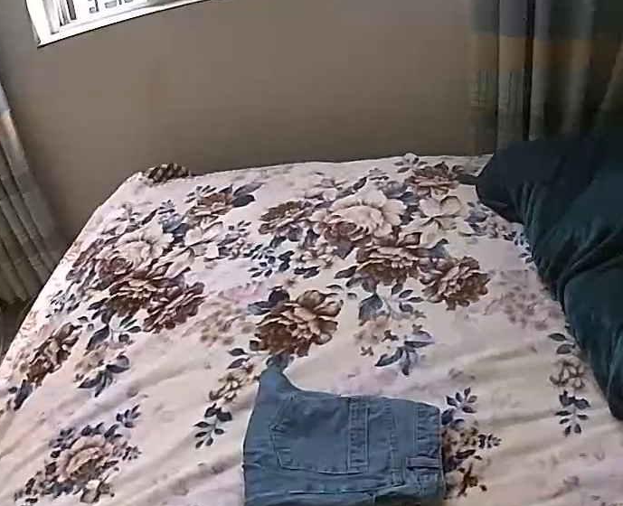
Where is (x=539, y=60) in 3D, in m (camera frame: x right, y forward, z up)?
(0.608, 1.444, 0.578)

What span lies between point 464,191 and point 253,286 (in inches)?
23.21

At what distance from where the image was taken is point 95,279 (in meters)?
1.394

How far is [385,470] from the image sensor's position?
0.767 meters

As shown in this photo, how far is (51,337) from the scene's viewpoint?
1256mm

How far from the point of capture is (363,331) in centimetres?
106.2

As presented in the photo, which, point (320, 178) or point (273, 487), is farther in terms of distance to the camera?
point (320, 178)

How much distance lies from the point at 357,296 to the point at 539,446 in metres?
0.487

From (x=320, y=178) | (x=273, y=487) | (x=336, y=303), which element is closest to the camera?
(x=273, y=487)

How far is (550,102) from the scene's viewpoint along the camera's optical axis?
1.524m

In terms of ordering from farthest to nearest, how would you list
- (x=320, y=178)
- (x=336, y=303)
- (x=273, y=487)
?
(x=320, y=178) > (x=336, y=303) > (x=273, y=487)

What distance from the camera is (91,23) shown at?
5.741 feet

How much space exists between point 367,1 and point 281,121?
475 mm

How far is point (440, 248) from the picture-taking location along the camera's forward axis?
4.016ft

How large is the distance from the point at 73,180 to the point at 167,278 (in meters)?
1.034

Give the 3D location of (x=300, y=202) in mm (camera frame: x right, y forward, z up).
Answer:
(-31, 1474, 132)

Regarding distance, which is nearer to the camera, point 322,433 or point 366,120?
point 322,433

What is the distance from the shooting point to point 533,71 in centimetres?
146.8

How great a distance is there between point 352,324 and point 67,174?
1.521 m

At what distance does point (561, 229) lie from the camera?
104.2cm

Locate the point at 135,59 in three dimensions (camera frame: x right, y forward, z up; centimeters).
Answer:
(-61.9, 175.6, 66.4)

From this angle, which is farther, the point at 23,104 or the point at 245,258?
the point at 23,104

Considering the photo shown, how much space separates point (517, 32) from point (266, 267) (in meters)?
0.936
